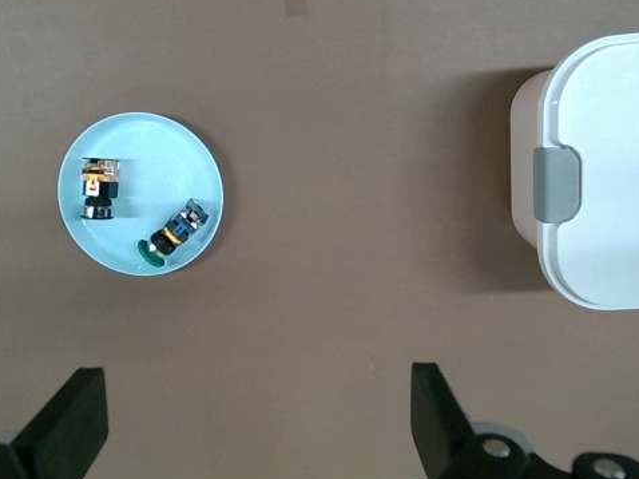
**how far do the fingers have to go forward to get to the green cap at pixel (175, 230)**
0.394 m

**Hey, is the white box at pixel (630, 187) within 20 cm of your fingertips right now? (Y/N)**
N

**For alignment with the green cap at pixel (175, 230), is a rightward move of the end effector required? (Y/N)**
N

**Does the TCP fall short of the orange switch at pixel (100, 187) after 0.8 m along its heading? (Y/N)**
N

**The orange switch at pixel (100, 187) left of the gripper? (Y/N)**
Y

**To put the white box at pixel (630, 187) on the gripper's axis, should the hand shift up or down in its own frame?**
up

